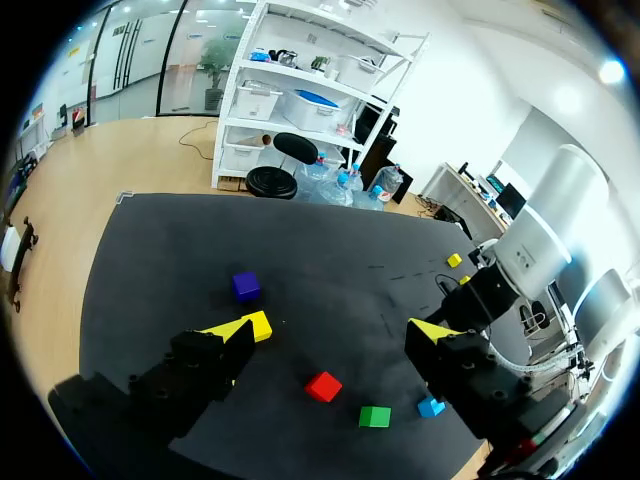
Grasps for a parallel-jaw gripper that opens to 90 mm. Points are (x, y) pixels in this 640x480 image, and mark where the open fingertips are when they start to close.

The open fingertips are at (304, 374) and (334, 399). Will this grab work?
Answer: Yes

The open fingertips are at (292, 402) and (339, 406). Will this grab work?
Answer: No

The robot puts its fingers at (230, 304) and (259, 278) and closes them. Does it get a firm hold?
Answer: Yes

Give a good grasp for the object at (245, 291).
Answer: [[226, 295], [262, 286]]

